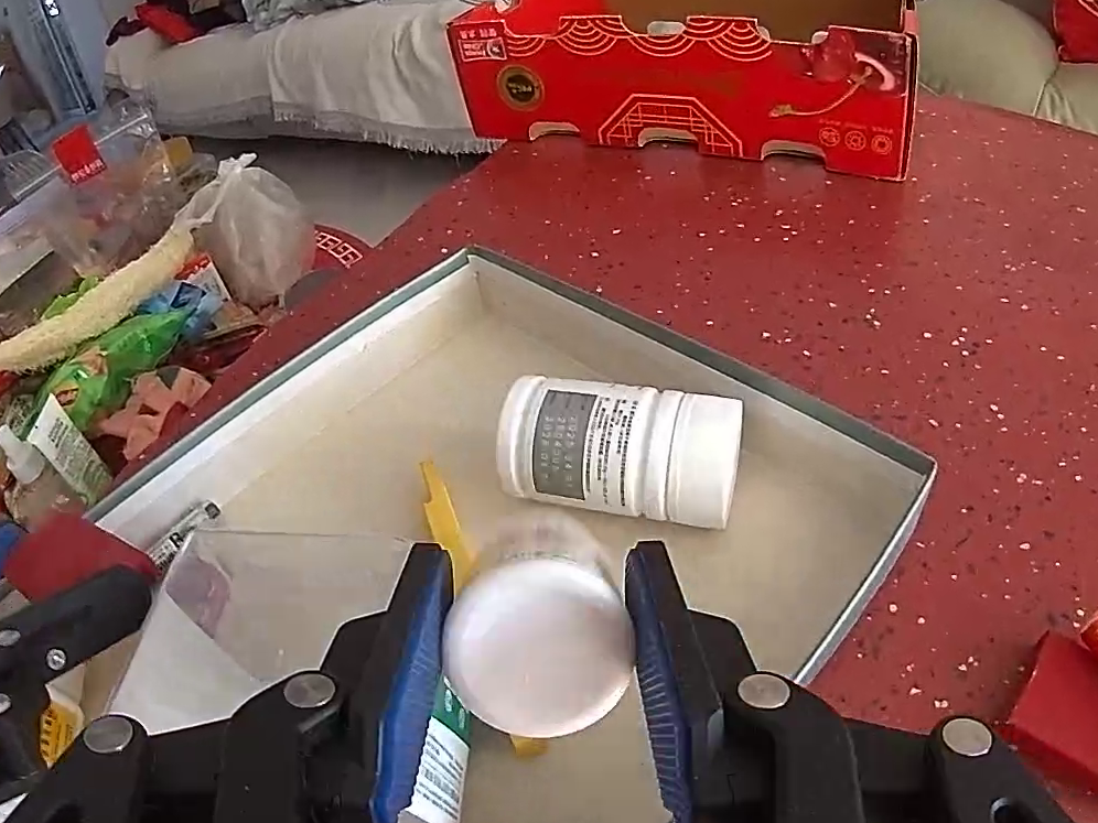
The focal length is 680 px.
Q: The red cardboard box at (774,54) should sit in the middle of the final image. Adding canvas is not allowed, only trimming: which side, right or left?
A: Left.
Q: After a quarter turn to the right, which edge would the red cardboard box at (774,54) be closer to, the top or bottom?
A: Bottom.
